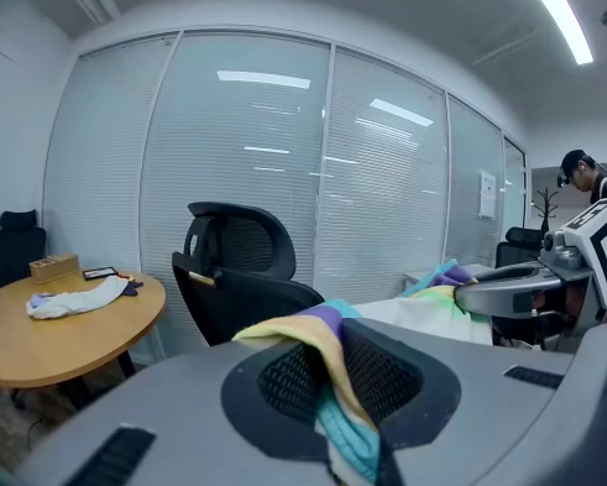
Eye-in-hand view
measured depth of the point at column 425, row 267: 51 inches
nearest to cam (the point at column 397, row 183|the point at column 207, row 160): the point at column 207, row 160
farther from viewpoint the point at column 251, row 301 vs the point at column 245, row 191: the point at column 245, row 191
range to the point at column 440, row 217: 50 inches
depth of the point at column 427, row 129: 44 inches
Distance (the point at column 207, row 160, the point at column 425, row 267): 67 inches
